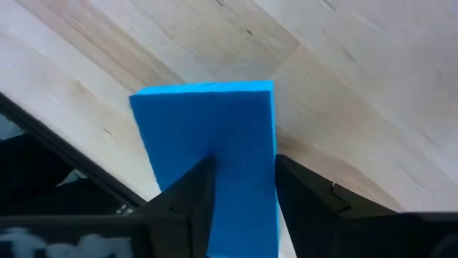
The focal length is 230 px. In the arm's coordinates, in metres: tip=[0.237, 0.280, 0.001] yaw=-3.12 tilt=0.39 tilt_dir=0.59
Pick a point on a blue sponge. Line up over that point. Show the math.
Blue sponge: pixel (199, 119)
Where the gripper would land: (250, 166)
Error right in the picture ≈ -0.018 m
Error up in the picture ≈ 0.027 m
Picture right, in the arm's axes = (cos(yaw), sin(yaw)) = (cos(-3.12), sin(-3.12)) = (-1.000, -0.022)
Picture up, in the arm's axes = (-sin(yaw), cos(yaw)) = (0.022, -1.000)
Move = error right * picture right + error up * picture up = -0.018 * (-1.000, -0.022) + 0.027 * (0.022, -1.000) = (0.019, -0.027) m
New position = tip + move = (0.237, 0.280) + (0.019, -0.027) = (0.256, 0.253) m
Distance to move = sqrt(0.019^2 + (-0.027)^2) = 0.033 m
Already lined up (within 0.02 m)? 0.033 >= 0.02, so no
